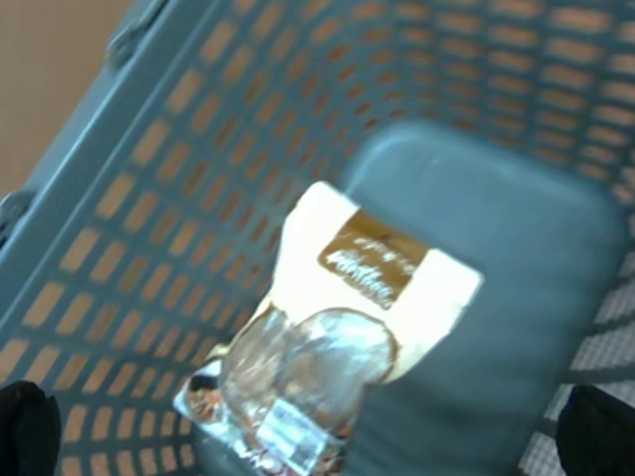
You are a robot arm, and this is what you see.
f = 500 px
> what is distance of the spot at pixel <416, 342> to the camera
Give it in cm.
38.6cm.
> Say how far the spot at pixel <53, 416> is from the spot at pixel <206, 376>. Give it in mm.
331mm.
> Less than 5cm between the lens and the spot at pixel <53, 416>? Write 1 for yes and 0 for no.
0
